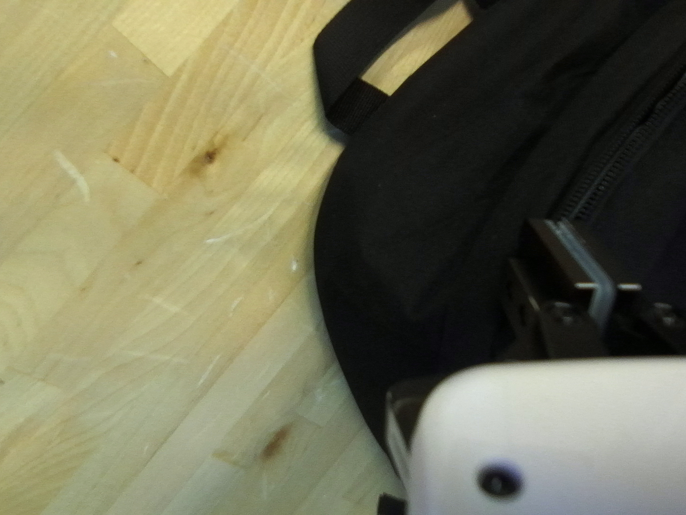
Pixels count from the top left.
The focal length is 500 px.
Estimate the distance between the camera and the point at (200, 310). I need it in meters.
About 0.248 meters.
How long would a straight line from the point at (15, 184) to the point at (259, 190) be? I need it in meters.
The distance is about 0.098 meters.
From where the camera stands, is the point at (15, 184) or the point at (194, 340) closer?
I'd say the point at (15, 184).
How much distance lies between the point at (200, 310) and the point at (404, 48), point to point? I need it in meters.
approx 0.167 meters
